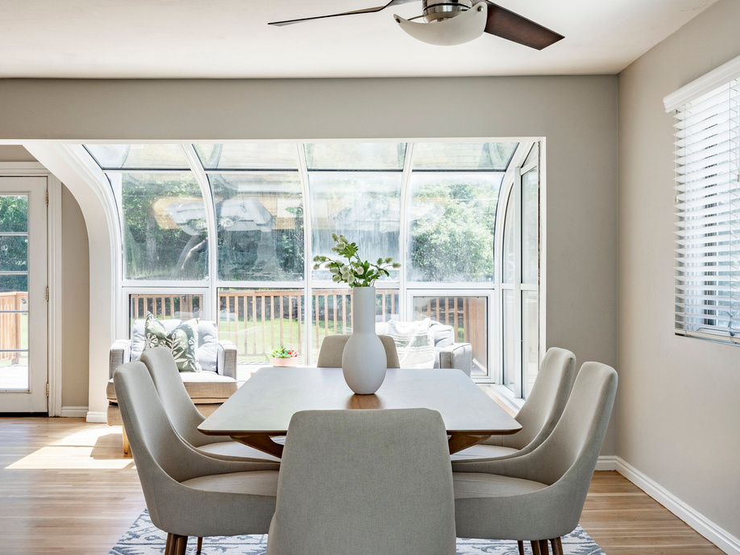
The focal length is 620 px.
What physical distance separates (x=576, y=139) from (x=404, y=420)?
296cm

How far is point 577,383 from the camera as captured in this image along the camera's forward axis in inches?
88.3

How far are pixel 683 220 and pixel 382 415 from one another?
7.66 feet

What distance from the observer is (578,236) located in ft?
12.6

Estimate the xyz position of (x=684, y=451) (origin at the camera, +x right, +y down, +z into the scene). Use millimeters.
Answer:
(1541, 852, 3032)

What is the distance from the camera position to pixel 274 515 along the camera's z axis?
59.4 inches

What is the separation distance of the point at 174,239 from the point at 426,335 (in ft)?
7.97

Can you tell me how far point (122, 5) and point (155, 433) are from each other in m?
1.89

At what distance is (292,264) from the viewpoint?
5689 mm

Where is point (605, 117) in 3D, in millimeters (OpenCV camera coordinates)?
(1464, -995, 3847)

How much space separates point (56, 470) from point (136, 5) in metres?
2.84

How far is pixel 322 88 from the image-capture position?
3.88 meters

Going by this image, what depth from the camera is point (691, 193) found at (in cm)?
299

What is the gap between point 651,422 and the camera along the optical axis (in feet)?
11.1

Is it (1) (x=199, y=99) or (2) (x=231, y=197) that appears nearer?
(1) (x=199, y=99)

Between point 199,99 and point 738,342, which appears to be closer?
point 738,342

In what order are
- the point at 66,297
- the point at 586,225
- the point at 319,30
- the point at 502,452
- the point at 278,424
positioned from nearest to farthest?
the point at 278,424, the point at 502,452, the point at 319,30, the point at 586,225, the point at 66,297

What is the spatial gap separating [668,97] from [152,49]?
271 cm

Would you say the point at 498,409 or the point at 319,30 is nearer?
the point at 498,409

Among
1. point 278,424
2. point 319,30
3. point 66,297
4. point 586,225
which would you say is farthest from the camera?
point 66,297

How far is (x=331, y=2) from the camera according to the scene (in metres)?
2.74

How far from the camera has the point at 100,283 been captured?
5.29 m

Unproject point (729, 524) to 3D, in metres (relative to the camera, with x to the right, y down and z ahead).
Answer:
(1.54, 1.06, 2.65)
